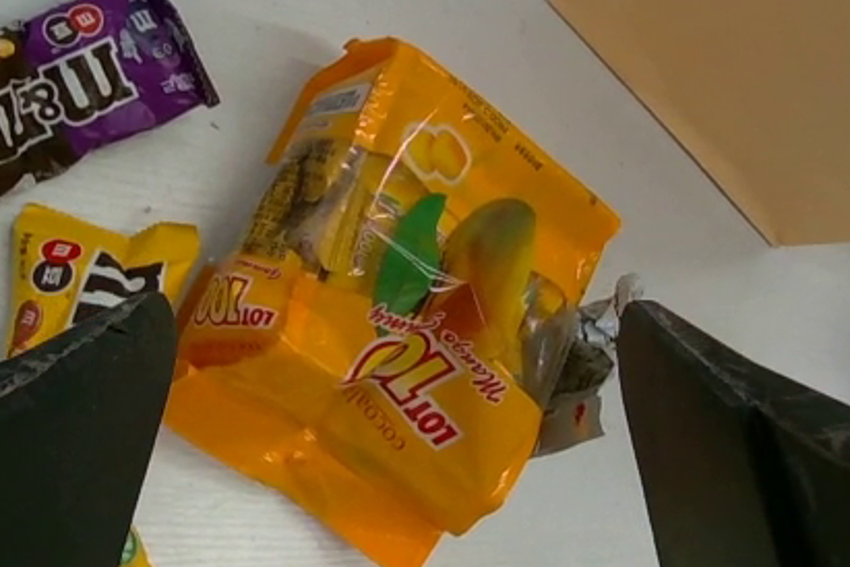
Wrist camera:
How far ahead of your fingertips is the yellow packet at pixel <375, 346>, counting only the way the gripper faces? 5.8 centimetres
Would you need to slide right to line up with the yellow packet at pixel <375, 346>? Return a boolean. false
